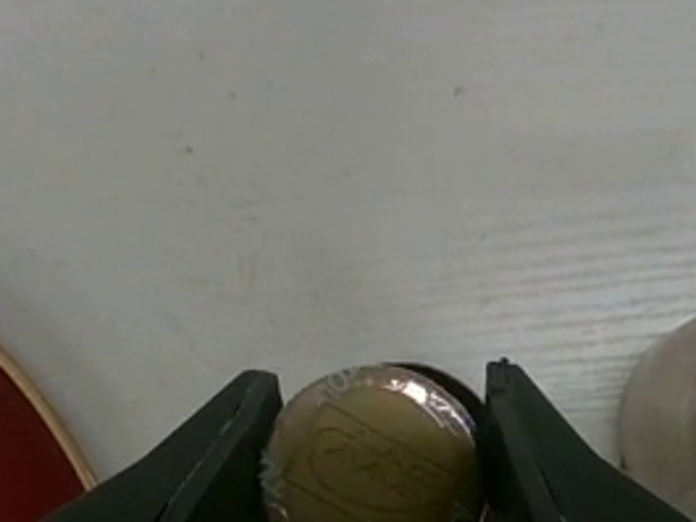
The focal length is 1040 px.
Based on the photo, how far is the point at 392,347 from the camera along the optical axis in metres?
0.28

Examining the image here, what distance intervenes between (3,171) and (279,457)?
0.21 m

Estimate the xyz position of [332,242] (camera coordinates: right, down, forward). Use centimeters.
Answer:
(-0.4, -0.5, 28.9)

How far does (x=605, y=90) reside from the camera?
28.6cm

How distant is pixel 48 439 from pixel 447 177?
0.427 feet

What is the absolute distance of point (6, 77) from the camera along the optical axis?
0.31 metres

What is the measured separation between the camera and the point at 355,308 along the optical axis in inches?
11.19

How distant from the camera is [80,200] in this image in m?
0.30

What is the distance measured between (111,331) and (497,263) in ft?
0.36

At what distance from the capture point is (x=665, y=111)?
0.927 feet

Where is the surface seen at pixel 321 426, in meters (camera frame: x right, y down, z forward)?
(-0.003, 0.020, 0.126)

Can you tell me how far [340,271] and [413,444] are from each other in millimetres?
164

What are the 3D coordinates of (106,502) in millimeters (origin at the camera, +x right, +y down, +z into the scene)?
(-22, 22, 97)

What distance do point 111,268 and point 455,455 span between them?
19.1 cm

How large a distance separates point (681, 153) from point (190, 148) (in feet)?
0.46

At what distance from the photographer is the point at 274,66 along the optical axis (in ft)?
0.99

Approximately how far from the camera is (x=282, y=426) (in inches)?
5.07

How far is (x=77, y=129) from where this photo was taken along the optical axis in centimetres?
30.7
